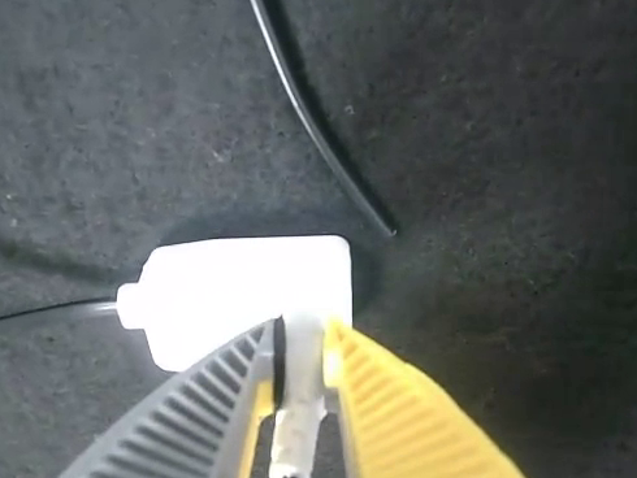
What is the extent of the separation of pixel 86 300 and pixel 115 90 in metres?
0.050

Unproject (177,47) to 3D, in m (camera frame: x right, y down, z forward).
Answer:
(-0.020, -0.028, 0.086)

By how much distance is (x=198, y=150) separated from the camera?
0.317 feet

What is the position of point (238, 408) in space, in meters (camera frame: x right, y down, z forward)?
(-0.013, 0.028, 0.098)

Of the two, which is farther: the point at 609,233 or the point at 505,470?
the point at 609,233

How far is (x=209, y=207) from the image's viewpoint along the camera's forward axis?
105 mm

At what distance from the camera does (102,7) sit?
0.083m

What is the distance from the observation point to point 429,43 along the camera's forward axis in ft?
0.278

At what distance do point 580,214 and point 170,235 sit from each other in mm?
74

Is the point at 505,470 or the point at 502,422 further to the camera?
the point at 502,422

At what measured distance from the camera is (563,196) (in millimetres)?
101

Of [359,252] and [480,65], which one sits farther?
[359,252]

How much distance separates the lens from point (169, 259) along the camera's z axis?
0.114 m

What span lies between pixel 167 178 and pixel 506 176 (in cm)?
5.7

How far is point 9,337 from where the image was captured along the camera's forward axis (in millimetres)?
130

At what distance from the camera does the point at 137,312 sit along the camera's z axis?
12.1 centimetres

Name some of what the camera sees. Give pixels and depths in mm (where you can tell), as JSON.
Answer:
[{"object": "small white two-prong plug", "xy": [298, 399]}, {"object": "white outlet socket block", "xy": [243, 287], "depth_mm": 118}]
